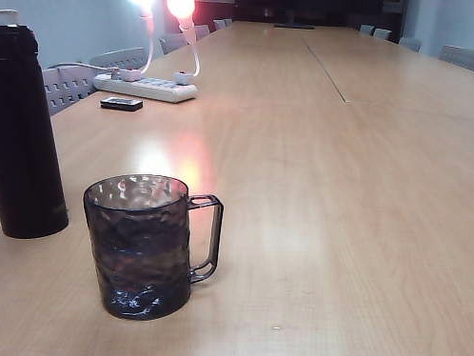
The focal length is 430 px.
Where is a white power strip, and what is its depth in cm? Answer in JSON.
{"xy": [149, 88], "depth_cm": 113.0}
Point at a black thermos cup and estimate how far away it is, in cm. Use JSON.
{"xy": [9, 104], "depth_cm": 40.2}
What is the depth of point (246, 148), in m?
0.789
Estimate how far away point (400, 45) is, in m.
3.254
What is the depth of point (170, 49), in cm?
223.5
